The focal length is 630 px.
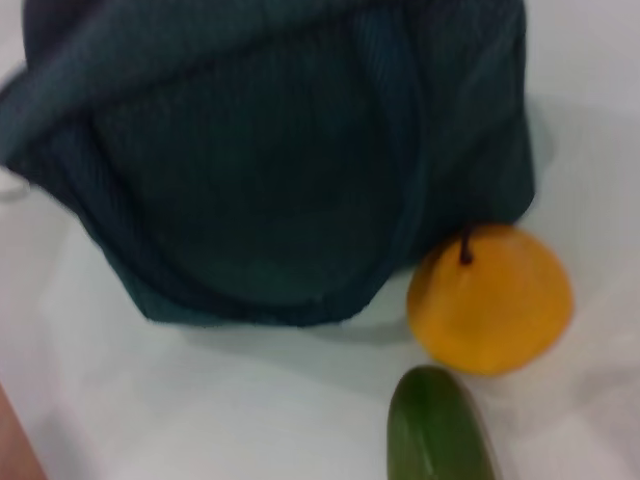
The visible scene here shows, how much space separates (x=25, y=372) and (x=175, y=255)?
194mm

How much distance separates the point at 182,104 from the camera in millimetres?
224

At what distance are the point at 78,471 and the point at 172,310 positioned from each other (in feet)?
0.48

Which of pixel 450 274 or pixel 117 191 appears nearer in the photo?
pixel 117 191

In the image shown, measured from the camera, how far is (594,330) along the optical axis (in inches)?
13.23

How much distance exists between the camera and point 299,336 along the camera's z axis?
1.238 ft

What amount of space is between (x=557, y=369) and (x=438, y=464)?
0.09 m

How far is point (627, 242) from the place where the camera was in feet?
1.18

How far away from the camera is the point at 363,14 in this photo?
0.692 feet

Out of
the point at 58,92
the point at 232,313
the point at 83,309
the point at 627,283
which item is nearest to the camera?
the point at 58,92

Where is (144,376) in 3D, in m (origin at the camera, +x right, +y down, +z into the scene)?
(-0.106, 0.083, 0.385)

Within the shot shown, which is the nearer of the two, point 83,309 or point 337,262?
point 337,262

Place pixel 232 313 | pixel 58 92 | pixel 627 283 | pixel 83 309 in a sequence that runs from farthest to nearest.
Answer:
pixel 83 309, pixel 627 283, pixel 232 313, pixel 58 92

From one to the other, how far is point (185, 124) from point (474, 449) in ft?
0.64

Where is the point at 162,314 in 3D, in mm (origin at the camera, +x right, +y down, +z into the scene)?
(-73, 34, 293)

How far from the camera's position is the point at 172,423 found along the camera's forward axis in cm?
36.6

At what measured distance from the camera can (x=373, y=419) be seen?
342 mm

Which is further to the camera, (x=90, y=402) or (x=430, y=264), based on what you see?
(x=90, y=402)

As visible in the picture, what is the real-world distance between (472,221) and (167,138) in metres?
0.17

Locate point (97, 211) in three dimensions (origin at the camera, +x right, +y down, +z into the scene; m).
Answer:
(-0.085, -0.011, 0.242)

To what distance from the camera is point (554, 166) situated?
0.40 meters

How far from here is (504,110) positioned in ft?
0.92

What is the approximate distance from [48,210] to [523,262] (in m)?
0.35
